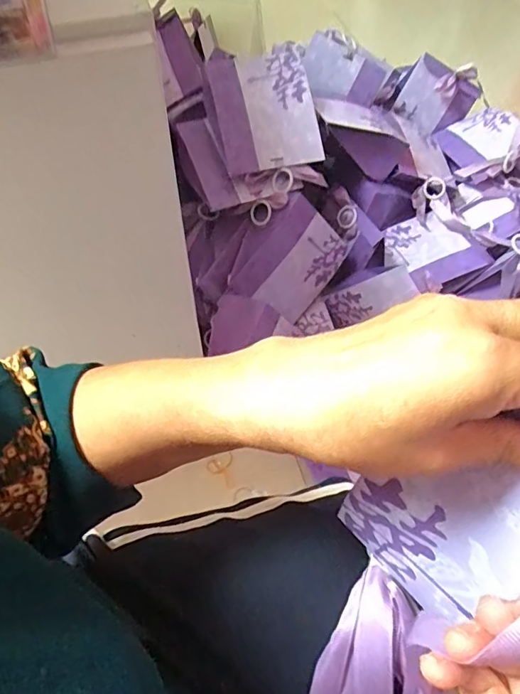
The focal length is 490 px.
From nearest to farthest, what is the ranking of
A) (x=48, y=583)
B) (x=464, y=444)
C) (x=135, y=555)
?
(x=464, y=444) → (x=48, y=583) → (x=135, y=555)

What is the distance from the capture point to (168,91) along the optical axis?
2.736ft

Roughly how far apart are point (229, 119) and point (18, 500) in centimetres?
57.6

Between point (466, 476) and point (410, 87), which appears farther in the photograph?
point (410, 87)

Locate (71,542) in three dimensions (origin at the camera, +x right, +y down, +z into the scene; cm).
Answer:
(-10.8, 11.3, 28.2)

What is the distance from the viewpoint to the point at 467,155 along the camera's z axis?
2.472 ft

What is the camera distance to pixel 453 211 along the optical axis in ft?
2.547

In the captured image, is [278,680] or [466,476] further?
[278,680]

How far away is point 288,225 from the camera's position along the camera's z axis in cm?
65.8

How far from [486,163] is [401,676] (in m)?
0.673

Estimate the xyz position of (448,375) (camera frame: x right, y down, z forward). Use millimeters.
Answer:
(60, 9, 156)

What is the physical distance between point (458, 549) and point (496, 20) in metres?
1.095

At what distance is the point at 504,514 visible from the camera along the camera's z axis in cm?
21.4

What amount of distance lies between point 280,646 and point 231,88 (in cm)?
62.5

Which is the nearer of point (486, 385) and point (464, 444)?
point (486, 385)

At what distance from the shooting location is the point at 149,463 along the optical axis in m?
0.251

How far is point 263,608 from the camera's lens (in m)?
0.319

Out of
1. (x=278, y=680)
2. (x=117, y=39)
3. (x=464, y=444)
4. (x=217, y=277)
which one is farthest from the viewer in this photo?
(x=217, y=277)

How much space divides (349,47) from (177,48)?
0.293m

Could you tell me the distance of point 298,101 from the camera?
2.057 ft

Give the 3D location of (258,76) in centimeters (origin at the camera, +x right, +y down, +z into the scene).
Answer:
(-0.1, -34.1, 61.8)

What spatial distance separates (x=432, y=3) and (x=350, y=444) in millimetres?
1164

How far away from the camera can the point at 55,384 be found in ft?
0.840
